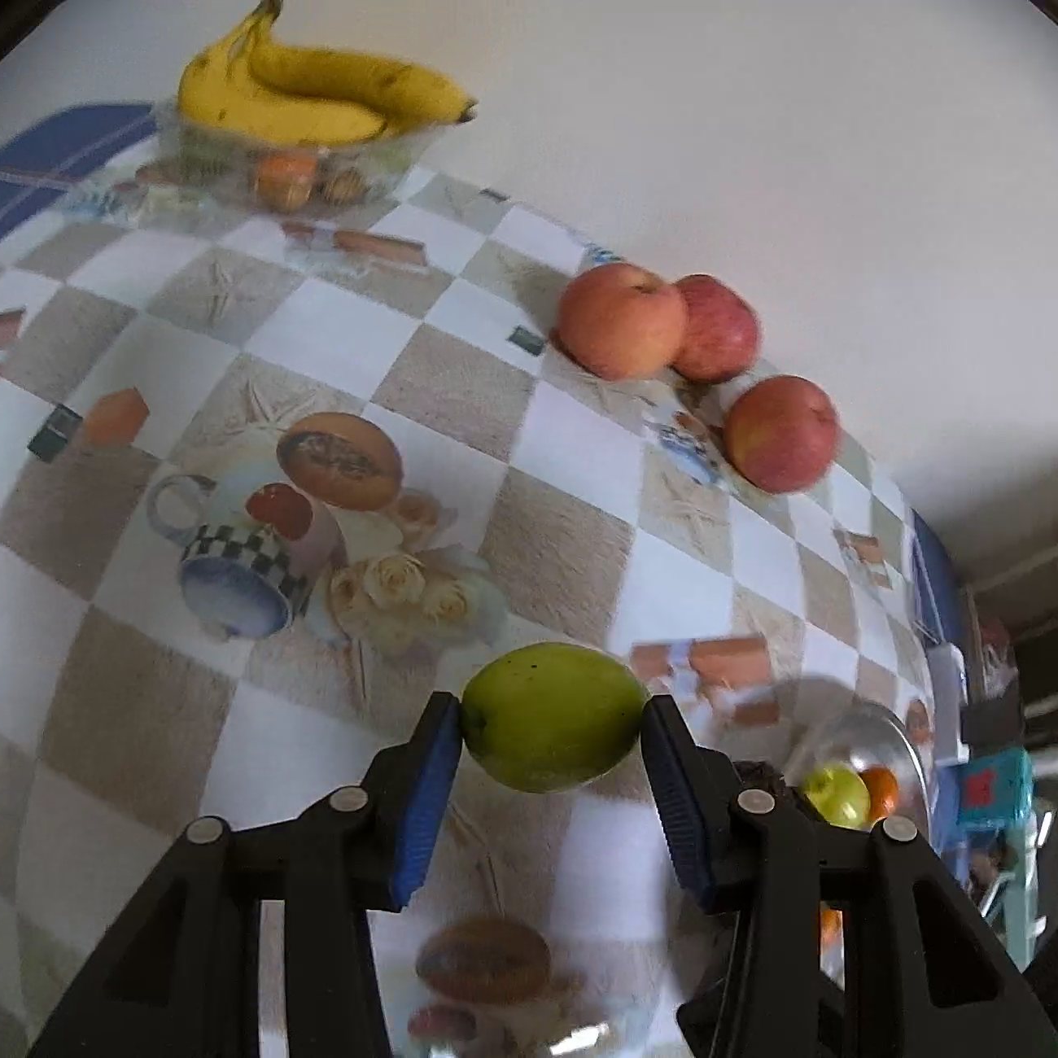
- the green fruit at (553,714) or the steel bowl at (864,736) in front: the green fruit
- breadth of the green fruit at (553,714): 0.043 m
